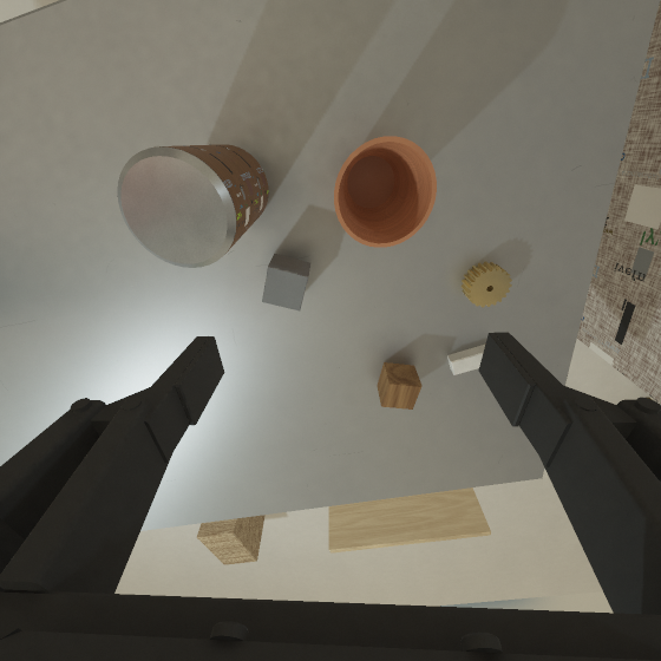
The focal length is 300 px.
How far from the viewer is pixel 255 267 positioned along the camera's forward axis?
31.4 cm

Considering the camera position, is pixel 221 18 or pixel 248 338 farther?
pixel 248 338

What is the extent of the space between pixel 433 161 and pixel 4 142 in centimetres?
36.8

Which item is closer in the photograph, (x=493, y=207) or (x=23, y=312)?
(x=493, y=207)

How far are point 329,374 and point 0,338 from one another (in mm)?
400

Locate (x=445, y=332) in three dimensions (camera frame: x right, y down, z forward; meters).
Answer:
(0.138, 0.002, 0.359)

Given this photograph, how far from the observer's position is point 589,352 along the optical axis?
1.459 m

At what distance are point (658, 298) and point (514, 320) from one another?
0.448m

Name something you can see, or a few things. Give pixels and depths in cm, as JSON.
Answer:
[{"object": "cube", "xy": [286, 282], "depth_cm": 28.2}, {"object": "cup", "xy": [385, 191], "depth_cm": 27.2}, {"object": "can", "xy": [191, 201], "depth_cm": 16.6}, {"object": "block", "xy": [465, 360], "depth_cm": 36.3}, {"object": "gear", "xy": [486, 285], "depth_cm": 30.4}]

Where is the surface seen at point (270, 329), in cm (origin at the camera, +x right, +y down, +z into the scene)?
(-7.1, -0.1, 35.6)

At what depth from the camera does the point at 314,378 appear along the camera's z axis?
39.7 centimetres

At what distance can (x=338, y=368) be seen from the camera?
0.388 m

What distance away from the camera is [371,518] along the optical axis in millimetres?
1541

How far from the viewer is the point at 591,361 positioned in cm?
149.1

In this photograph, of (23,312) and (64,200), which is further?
(23,312)

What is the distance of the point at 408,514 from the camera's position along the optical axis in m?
1.518

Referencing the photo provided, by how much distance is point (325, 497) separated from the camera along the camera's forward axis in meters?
0.551

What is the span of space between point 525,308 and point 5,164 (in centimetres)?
52.9
